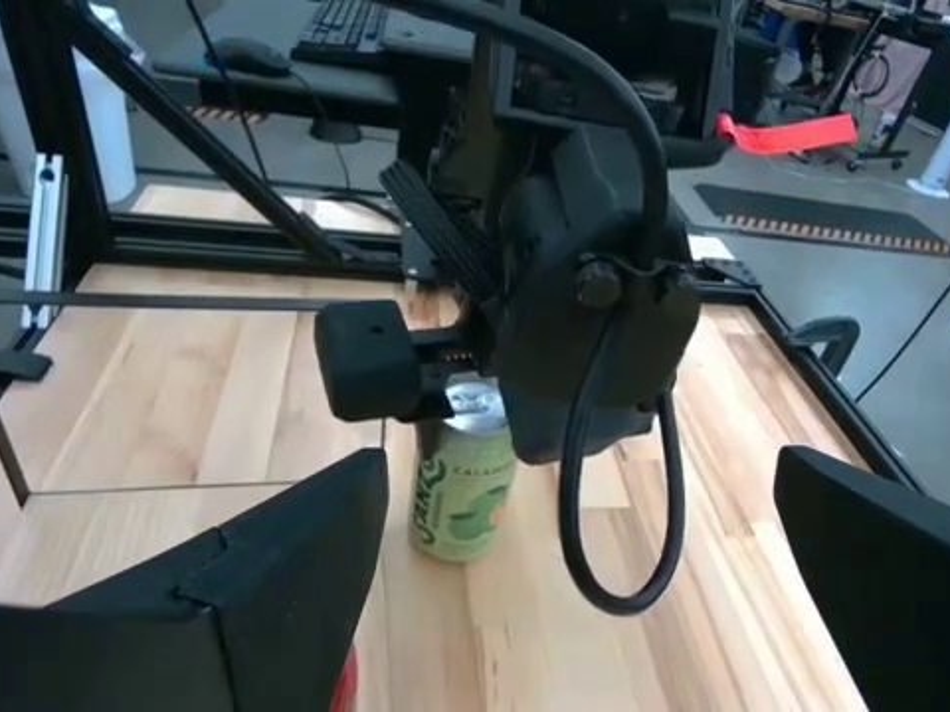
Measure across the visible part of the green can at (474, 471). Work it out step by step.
Physical size ~ 5.6 cm
Endpoints: (419, 467), (513, 474)
Apparent size = sqrt((513 - 419)**2 + (474 - 467)**2) = 94 px
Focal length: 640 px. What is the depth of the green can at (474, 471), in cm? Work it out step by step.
Distance from the camera = focal length * physical size / apparent size = 640 * 5.6 / 94 = 38.1 cm
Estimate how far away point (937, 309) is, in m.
2.891
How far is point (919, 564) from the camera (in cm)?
7.3
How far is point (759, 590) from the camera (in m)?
0.462
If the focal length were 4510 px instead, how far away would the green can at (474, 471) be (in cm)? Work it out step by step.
Distance from the camera = focal length * physical size / apparent size = 4510 * 5.6 / 94 = 268.7 cm
